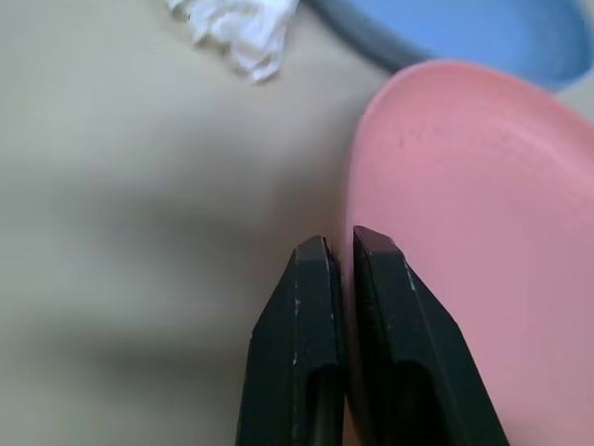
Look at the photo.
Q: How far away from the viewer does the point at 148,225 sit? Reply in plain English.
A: Along the camera's viewing axis, the point at 148,225 is 13.0 cm out.
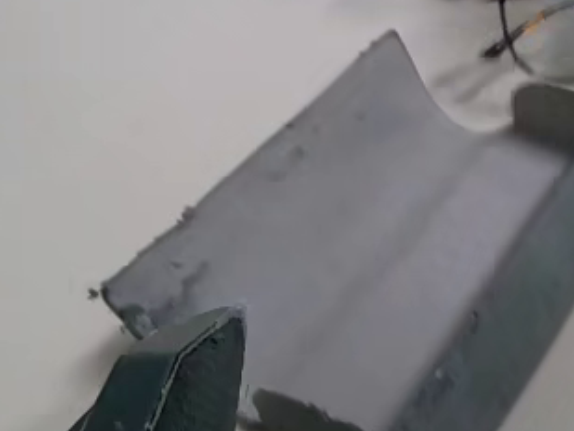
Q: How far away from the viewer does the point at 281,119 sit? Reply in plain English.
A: Along the camera's viewing axis, the point at 281,119 is 33.0 cm out.
